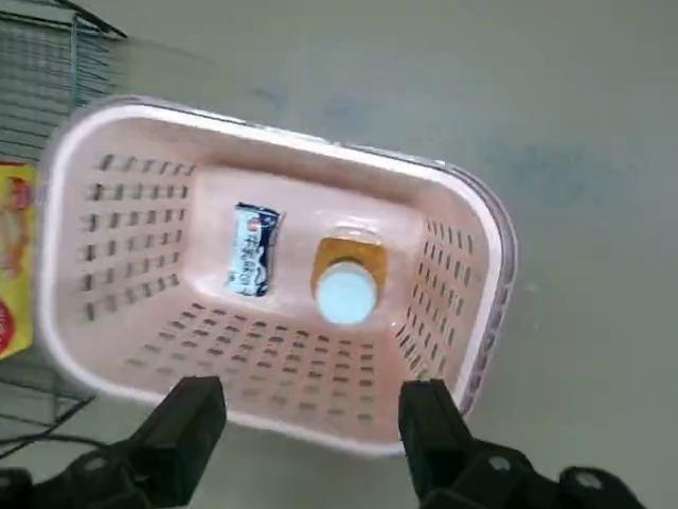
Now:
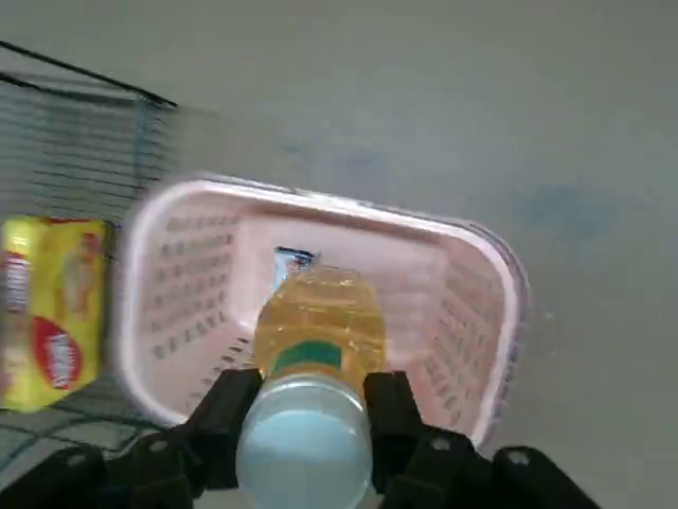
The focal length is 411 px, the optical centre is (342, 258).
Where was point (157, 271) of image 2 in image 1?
[86, 217]
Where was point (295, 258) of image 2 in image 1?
[257, 215]
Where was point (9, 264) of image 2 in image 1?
out of view
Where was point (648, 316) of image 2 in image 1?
[633, 291]
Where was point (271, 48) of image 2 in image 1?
out of view
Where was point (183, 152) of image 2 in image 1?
[133, 91]
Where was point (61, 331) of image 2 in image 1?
out of view
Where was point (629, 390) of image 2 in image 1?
[608, 368]
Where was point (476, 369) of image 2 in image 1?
[452, 338]
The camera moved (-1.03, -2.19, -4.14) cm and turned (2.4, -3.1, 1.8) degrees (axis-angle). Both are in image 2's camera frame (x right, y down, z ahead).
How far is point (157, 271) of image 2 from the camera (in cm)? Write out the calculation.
Same point in image 1: (86, 217)
Lens distortion: small
Corrected for the turn = (86, 217) rotated by (-2.4, 3.1, -1.8) degrees = (116, 243)
Parallax in x = 116 − 157 = -41 px
Pixels from centre = 116 − 342 = -226 px
Depth = (focal length × move right − pixels from centre × move ahead) ÷ parallax = (411 × (-1.03) − (-226) × (-4.14)) ÷ (-41) = (-423.33 − 935.64) ÷ (-41) = -1358.97 ÷ (-41) = 33.1 cm
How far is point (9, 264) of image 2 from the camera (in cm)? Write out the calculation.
Same point in image 1: out of view, so can't triangulate
Depth ≈ 39.3 cm
